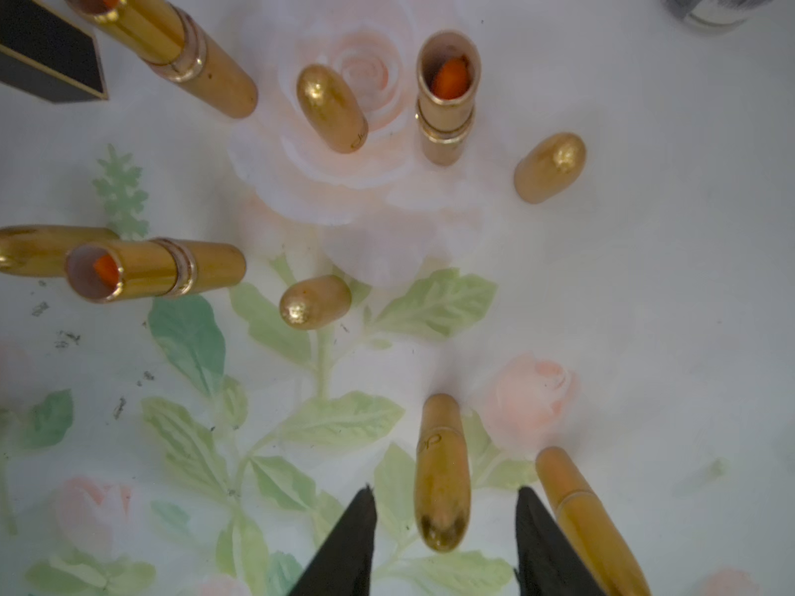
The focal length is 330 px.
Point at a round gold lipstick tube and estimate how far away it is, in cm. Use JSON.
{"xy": [441, 481], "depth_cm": 10.2}
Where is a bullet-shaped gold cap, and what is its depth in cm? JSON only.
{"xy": [550, 168], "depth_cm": 11.5}
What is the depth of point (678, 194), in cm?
14.9
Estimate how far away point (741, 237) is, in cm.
15.3
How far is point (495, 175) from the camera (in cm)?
14.6
